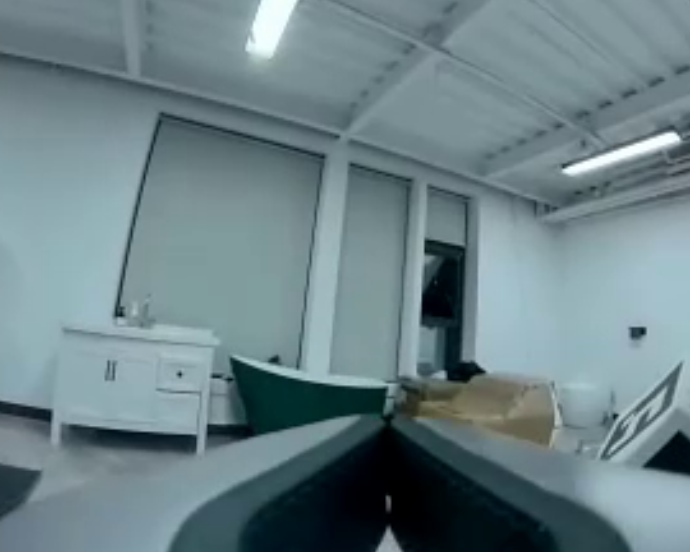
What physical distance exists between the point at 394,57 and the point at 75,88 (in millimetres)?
2627

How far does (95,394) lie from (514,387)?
9.016ft

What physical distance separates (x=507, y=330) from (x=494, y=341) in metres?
0.240

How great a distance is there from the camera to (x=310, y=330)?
3367 mm

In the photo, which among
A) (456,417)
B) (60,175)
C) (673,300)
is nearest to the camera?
(456,417)

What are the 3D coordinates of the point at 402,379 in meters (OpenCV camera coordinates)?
(0.490, 0.907, 3.307)

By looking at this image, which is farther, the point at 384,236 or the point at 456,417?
the point at 384,236

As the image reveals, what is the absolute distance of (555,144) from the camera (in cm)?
310.4

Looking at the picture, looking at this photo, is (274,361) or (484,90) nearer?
(484,90)

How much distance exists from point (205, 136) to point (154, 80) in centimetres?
65.1

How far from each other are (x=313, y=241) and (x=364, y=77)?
1509 mm

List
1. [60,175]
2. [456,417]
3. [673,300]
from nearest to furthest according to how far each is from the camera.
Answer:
1. [456,417]
2. [60,175]
3. [673,300]

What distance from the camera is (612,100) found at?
8.383 ft

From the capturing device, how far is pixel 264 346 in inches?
130.48

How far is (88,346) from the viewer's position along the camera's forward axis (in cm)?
222.6

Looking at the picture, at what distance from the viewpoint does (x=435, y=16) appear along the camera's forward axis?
205.3cm

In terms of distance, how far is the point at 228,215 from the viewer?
3.245m

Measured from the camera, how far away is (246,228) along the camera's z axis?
330.5cm

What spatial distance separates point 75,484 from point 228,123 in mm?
2873

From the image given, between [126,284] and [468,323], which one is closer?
[126,284]

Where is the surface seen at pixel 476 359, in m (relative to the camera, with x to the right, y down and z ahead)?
(1.403, 0.917, 4.003)

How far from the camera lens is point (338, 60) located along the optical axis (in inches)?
102.55

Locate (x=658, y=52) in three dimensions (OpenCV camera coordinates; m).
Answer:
(2.149, -1.507, 1.891)
